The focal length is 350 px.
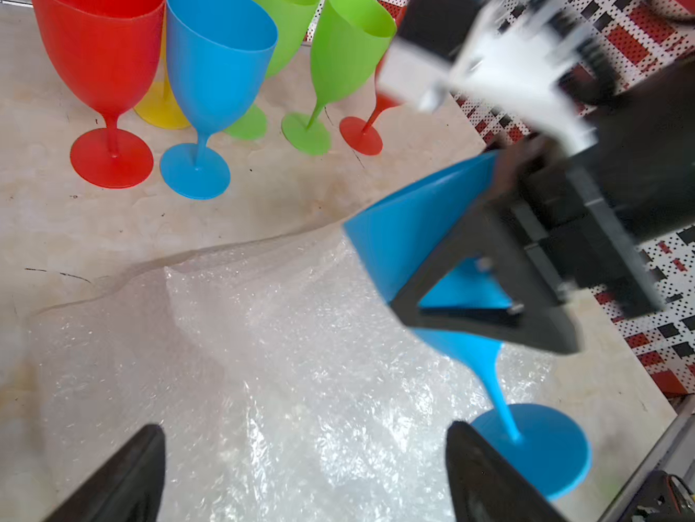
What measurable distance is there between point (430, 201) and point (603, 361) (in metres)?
0.537

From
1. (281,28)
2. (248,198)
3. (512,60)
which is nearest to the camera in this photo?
(512,60)

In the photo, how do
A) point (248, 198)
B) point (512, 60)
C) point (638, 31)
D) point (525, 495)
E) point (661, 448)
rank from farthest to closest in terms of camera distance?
point (638, 31) > point (661, 448) > point (248, 198) > point (512, 60) > point (525, 495)

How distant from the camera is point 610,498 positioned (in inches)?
17.70

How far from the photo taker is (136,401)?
9.91 inches

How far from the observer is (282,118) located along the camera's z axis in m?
0.480

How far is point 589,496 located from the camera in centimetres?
43.5

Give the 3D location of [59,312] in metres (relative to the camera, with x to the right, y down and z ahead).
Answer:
(-0.224, 0.038, 0.249)

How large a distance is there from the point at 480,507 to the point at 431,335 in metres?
0.115

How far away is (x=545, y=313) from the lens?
15.1 cm

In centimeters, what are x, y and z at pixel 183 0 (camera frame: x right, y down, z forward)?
(-12.8, -19.0, 25.1)

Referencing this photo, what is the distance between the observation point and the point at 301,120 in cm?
49.6

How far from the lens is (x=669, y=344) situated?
65.1 centimetres

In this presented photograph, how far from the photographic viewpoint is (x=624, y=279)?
0.138 metres

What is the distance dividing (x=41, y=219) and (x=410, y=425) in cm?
37.3

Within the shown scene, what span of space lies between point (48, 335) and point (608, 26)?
86.5cm

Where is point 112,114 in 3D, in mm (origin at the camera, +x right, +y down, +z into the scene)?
(-199, -116, 270)

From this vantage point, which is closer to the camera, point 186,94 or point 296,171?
point 186,94

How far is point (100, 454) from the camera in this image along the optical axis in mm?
229

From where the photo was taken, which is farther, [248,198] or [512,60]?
[248,198]

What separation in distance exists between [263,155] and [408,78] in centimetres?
31.3

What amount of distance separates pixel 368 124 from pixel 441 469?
419mm

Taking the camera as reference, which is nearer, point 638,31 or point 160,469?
point 160,469
